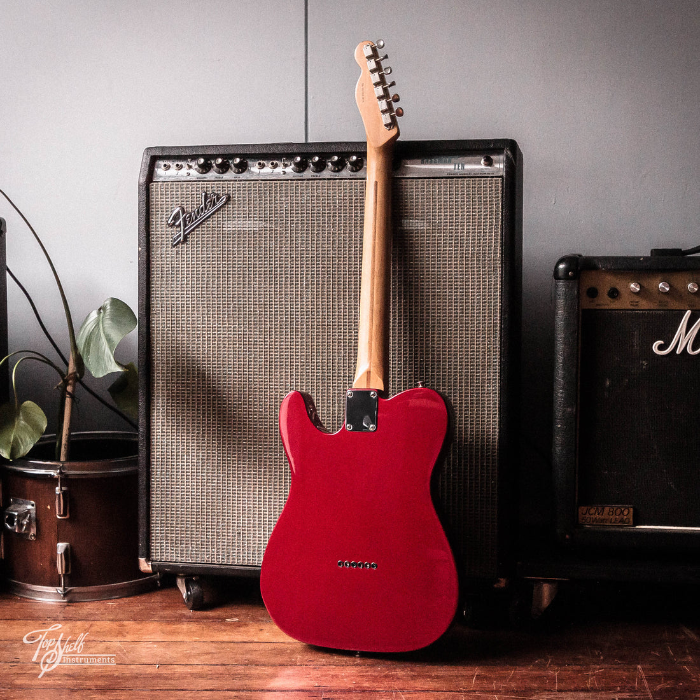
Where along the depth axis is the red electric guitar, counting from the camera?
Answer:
1.52 m
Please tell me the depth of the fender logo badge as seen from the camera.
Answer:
1.69 m
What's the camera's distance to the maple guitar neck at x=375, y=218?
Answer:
1.61 m
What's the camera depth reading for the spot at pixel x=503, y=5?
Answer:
1.98 m
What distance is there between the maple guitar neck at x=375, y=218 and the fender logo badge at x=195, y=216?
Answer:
0.32 m
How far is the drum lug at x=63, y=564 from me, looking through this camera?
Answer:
1.74 m
